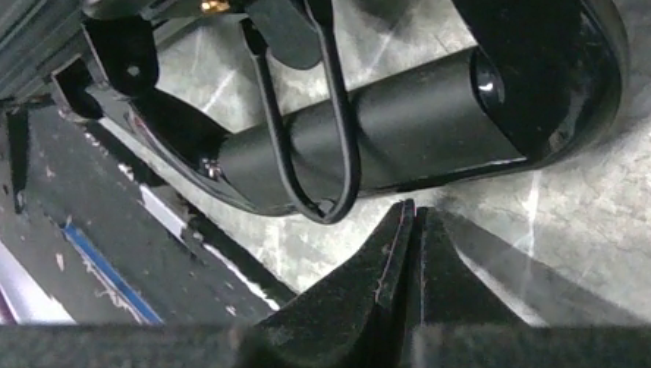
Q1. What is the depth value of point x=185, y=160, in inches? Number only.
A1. 7.0

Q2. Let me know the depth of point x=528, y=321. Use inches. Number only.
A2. 5.6

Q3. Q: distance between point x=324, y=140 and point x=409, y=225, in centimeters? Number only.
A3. 2.8

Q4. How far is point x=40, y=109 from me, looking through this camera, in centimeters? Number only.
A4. 32.1

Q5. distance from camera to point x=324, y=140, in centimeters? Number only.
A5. 13.9

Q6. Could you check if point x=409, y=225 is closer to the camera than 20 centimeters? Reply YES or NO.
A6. YES

